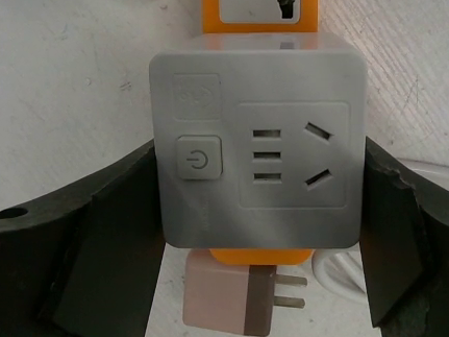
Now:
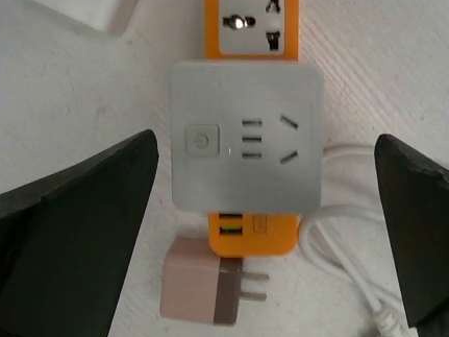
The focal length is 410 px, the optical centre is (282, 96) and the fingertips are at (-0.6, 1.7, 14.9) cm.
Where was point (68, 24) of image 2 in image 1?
out of view
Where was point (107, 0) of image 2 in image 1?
out of view
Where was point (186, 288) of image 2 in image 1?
[212, 295]
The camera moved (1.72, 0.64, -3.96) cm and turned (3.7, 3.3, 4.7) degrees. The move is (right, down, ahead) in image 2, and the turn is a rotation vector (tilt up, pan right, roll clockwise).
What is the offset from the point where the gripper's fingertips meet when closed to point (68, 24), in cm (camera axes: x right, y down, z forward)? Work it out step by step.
In image 1: out of view, so can't triangulate
Depth by eye ≈ 23.8 cm
Right of the camera ≈ -12.6 cm
Down from the camera ≈ -4.2 cm
From the fingertips = (right, down, depth) − fingertips = (-12.6, -4.2, 23.8) − (-0.6, 1.7, 14.9) = (-12.0, -5.9, 8.9) cm
Between the fingers? no
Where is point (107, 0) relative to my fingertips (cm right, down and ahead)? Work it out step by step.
In image 1: out of view, so can't triangulate
Depth by eye ≈ 20.7 cm
Right of the camera = (x − centre x) × depth ÷ focal length = (107 − 282) × 20.7 ÷ 410 = -8.8 cm
Down from the camera = (y − centre y) × depth ÷ focal length = (0 − 96) × 20.7 ÷ 410 = -4.8 cm
From the fingertips = (right, down, depth) − fingertips = (-8.8, -4.8, 20.7) − (-0.6, 1.7, 14.9) = (-8.2, -6.5, 5.8) cm
Between the fingers? no
